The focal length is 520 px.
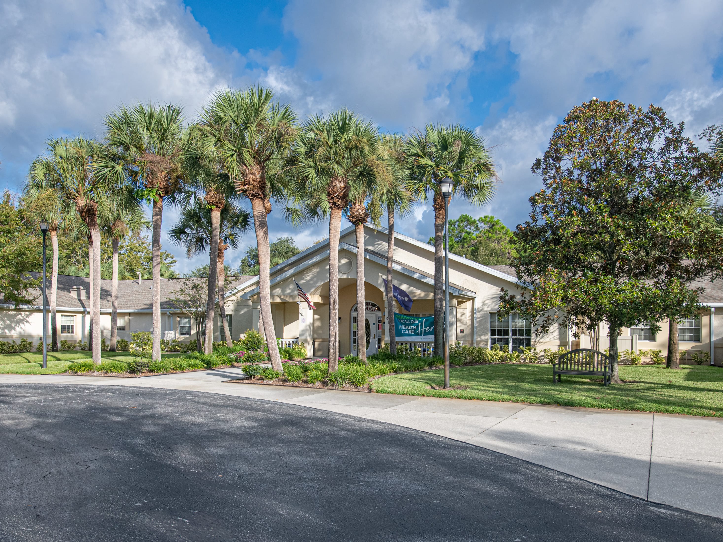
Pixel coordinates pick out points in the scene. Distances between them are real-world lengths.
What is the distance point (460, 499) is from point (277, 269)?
21.0m

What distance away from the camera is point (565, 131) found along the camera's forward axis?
14253 millimetres

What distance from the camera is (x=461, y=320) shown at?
23.1 m

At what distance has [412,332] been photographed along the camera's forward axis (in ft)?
70.8

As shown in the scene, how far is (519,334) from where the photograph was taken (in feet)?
74.4

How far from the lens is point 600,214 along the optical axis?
44.0 feet

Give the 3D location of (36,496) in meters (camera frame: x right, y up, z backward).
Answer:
(-3.45, -2.39, -5.51)

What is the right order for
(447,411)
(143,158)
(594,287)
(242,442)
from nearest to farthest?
(242,442)
(447,411)
(594,287)
(143,158)

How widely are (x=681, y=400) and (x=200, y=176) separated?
1399 centimetres

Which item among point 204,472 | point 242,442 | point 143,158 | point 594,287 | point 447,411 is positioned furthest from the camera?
point 143,158

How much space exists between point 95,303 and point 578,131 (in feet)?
56.7

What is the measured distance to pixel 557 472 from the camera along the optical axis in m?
6.50

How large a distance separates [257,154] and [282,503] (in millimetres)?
11475

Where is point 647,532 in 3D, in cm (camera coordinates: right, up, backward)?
(258, -236, -467)

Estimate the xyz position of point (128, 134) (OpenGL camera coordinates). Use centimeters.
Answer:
(-779, 456, -1735)

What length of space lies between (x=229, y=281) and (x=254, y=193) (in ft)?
47.9

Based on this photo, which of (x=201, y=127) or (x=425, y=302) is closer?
(x=201, y=127)

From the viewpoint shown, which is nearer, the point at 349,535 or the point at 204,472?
the point at 349,535

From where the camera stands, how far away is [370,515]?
16.6 ft

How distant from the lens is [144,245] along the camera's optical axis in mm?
48234

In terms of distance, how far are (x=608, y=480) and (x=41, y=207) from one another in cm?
1888

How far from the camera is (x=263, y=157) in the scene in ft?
49.8
